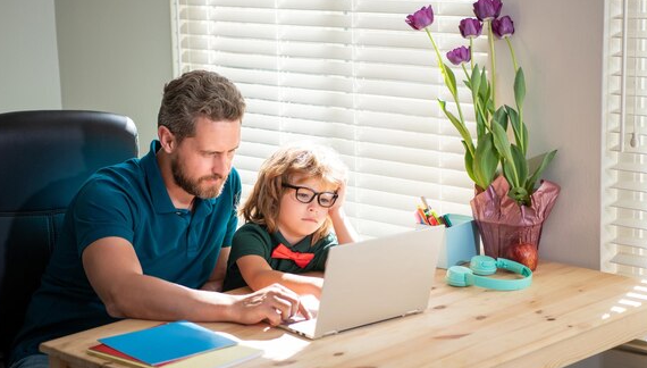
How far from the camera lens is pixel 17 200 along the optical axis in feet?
8.46

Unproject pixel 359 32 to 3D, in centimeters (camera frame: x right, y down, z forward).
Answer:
(11, -46, 313)

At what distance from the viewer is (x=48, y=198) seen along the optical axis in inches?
103

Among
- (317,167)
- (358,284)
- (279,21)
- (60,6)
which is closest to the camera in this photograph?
(358,284)

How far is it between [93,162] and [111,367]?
871mm

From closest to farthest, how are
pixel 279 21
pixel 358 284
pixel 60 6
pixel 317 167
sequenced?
pixel 358 284 → pixel 317 167 → pixel 279 21 → pixel 60 6

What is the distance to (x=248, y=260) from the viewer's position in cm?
249

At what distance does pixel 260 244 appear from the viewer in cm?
253

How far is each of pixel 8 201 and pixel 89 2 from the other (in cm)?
151

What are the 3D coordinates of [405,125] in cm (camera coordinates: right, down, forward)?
(24, -17, 302)

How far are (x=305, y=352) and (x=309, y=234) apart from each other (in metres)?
0.60

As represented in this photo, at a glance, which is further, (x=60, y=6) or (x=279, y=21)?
(x=60, y=6)

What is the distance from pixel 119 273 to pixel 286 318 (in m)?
0.38

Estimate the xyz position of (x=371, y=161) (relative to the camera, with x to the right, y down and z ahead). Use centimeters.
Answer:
(15, -7, 314)

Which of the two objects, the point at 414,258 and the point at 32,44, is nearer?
the point at 414,258

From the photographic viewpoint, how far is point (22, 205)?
2.59 meters

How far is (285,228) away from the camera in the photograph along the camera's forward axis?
257cm

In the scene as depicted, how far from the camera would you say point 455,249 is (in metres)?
2.66

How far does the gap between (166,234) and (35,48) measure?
1.74 m

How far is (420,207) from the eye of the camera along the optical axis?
2.69 metres

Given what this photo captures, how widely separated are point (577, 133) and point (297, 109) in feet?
3.45

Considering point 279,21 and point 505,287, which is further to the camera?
point 279,21

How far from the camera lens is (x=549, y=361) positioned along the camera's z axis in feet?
6.90
